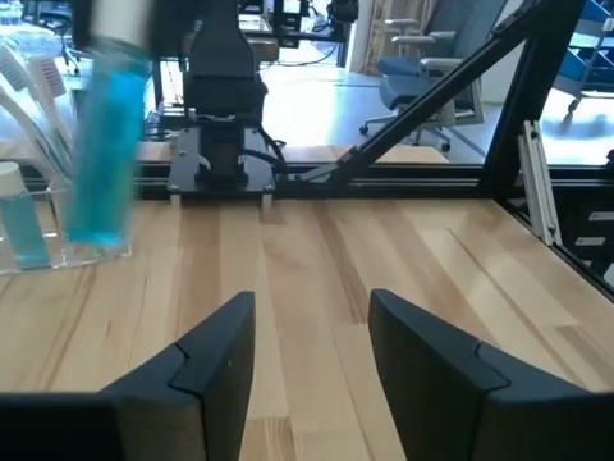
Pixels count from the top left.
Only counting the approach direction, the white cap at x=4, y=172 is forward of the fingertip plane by 22.8 centimeters.
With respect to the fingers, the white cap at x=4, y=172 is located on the left.
